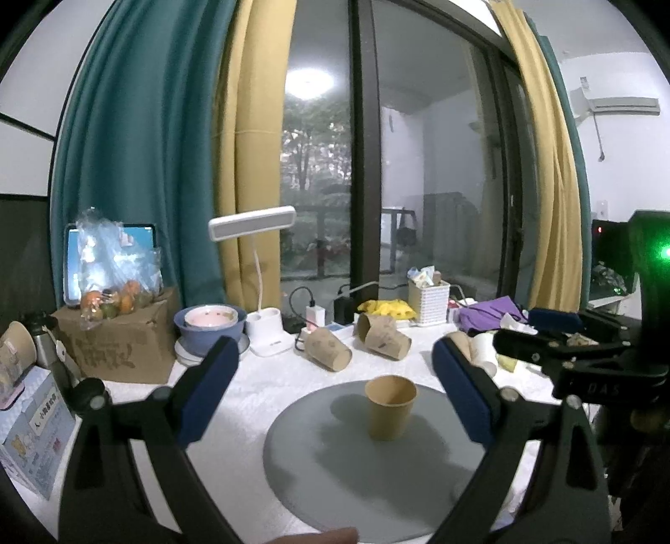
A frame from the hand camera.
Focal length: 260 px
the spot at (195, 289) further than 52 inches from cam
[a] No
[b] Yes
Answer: [a] No
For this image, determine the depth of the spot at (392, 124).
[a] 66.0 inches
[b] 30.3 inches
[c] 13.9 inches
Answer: [b] 30.3 inches
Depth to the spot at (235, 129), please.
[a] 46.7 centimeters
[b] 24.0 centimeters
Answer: [a] 46.7 centimeters
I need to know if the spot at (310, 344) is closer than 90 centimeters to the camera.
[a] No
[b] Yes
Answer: [b] Yes
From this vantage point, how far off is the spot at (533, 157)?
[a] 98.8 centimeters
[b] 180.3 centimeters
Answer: [a] 98.8 centimeters
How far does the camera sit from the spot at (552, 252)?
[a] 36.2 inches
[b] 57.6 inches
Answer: [a] 36.2 inches
